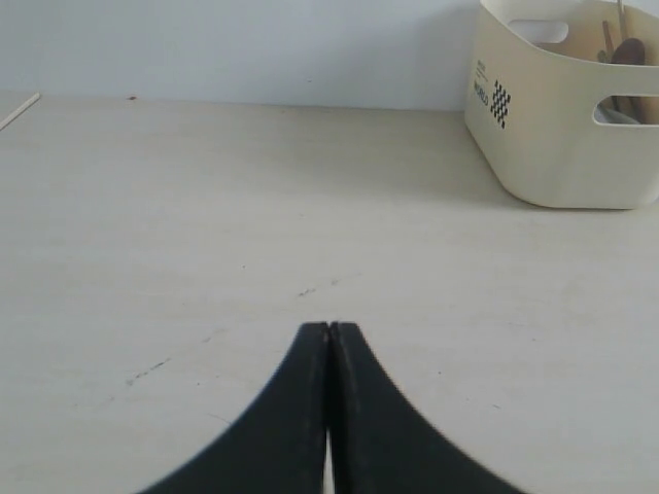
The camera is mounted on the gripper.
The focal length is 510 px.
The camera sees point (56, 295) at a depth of 0.37 metres.
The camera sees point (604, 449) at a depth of 0.29 metres.
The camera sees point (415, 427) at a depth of 0.07 metres.
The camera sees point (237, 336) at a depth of 0.34 metres.
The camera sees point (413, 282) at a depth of 0.39 metres.
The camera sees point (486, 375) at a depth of 0.33 metres.
